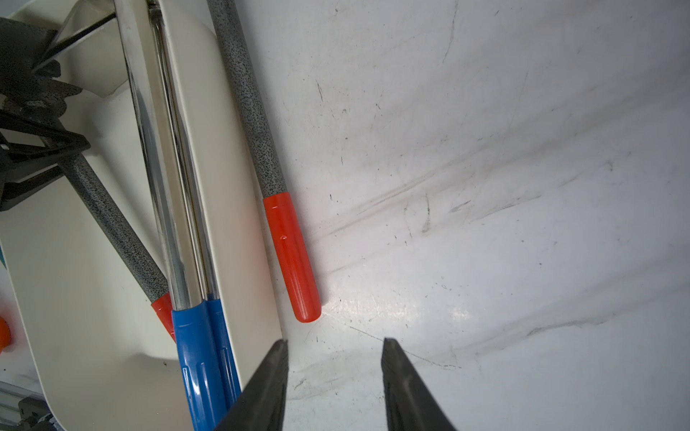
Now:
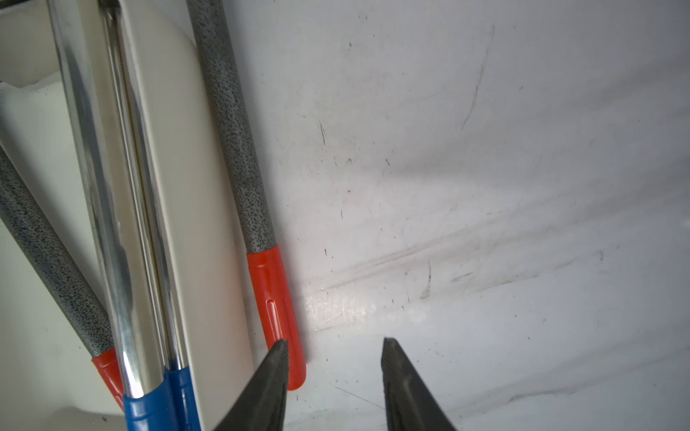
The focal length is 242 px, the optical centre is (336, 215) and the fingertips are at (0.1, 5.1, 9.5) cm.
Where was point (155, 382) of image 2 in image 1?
[194, 301]
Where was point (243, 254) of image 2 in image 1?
[262, 203]
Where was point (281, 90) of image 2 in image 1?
[283, 60]
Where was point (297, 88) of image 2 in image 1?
[296, 56]
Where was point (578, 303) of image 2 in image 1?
[592, 221]
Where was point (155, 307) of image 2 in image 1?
[194, 245]
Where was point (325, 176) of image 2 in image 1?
[324, 128]
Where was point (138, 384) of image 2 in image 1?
[182, 302]
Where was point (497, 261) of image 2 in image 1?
[495, 186]
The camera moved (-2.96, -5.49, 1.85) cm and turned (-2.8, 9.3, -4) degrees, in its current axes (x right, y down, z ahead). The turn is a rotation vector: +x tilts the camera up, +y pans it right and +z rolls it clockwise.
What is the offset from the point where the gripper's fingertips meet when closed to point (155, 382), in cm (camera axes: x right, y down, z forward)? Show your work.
Same point in image 1: (194, 301)
Lens distortion: small
Without the rotation = (194, 301) rotated by (2.8, -9.3, 4) degrees = (132, 285)
Disparity in y = 285 - 382 = -97 px
Pixels from centre = 285 - 215 = 70 px
Depth = (focal length · move down - pixels from centre · move ahead) / disparity = (242 · (-5.49) - 70 · 1.85) / (-97) = (-1328.58 - 129.5) / (-97) = -1458.08 / (-97) = 15.0 cm
Right of the camera ≈ -11.3 cm
Down from the camera ≈ 9.7 cm
Offset = (right, down, depth) - fingertips = (-11.3, 9.7, 15.0) - (0.1, 5.1, 9.5) = (-11.4, 4.6, 5.5) cm
Between the fingers? no
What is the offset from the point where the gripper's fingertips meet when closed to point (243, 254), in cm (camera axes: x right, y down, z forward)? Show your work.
Same point in image 1: (262, 203)
Lens distortion: small
Without the rotation = (262, 203) rotated by (2.8, -9.3, 4) degrees = (218, 183)
Disparity in y = 183 - 254 = -71 px
Pixels from centre = 183 - 215 = -32 px
Depth = (focal length · move down - pixels from centre · move ahead) / disparity = (242 · (-5.49) - (-32) · 1.85) / (-71) = (-1328.58 - (-59.2)) / (-71) = -1269.38 / (-71) = 17.9 cm
Right of the camera ≈ -6.8 cm
Down from the camera ≈ 2.7 cm
Offset = (right, down, depth) - fingertips = (-6.8, 2.7, 17.9) - (0.1, 5.1, 9.5) = (-6.9, -2.4, 8.4) cm
Between the fingers? no
